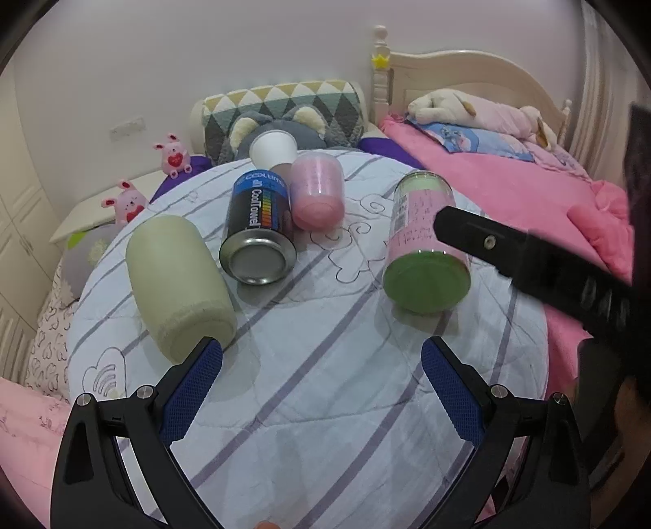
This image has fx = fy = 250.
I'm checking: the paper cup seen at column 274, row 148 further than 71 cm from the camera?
no
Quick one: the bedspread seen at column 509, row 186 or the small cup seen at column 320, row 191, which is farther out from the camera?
the bedspread
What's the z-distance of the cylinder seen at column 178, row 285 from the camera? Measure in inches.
5.6 in
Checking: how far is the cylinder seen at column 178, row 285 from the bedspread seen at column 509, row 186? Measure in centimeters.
92.4 cm
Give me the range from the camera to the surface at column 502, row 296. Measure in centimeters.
19.0 cm
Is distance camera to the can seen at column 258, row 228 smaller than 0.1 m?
no
